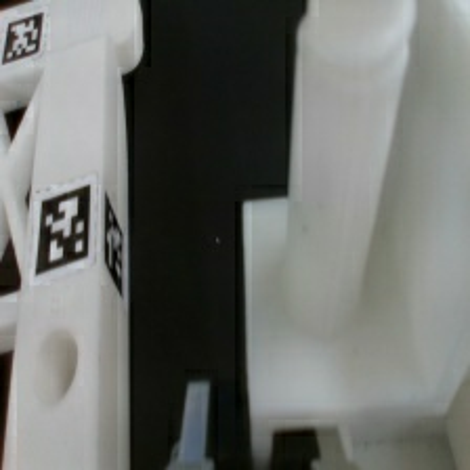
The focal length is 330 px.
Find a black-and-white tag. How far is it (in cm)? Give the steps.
Location: (63, 217)
Opposite edges: (33, 228), (94, 230)
Apparent size = √((94 − 33)² + (230 − 228)²) = 61 px
Physical size ≈ 2.5 cm
Distance = focal length × physical size ÷ apparent size = 330 × 2.5 ÷ 61 = 13.5 cm
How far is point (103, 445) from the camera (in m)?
0.107
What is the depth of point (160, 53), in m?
0.202
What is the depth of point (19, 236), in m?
0.141
